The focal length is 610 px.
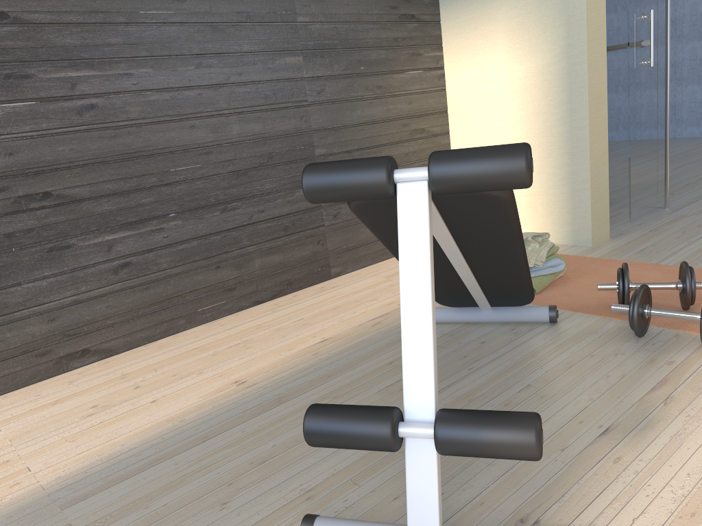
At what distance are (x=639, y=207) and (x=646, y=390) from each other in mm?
2178

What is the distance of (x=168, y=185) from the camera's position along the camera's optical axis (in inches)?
99.5

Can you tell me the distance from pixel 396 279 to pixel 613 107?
2039 mm

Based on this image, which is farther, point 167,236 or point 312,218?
point 312,218

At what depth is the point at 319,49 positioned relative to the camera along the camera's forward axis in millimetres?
2964

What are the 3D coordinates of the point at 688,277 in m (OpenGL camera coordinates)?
(1.16, -0.05, -2.08)

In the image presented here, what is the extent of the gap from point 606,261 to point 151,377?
6.83ft

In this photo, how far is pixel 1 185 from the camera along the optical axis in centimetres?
212

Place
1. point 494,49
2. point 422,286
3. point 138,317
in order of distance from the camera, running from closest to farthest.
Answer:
point 422,286
point 138,317
point 494,49

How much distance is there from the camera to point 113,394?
208 cm

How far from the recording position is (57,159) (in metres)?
2.23

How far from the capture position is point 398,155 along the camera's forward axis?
3396 millimetres

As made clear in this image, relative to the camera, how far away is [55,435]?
1.83m

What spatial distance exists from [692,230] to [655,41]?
3.65 ft

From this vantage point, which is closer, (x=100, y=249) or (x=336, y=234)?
(x=100, y=249)

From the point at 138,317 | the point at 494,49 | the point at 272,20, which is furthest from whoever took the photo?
the point at 494,49

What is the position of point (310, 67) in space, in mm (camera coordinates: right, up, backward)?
(-194, 946, -2937)

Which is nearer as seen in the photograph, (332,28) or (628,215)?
(332,28)

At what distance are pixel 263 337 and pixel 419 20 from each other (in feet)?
6.71

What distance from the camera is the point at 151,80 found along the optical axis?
7.97ft

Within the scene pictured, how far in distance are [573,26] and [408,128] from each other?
97 cm

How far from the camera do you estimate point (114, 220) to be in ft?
7.85

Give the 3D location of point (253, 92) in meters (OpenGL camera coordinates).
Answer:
(-0.44, 0.77, -2.75)
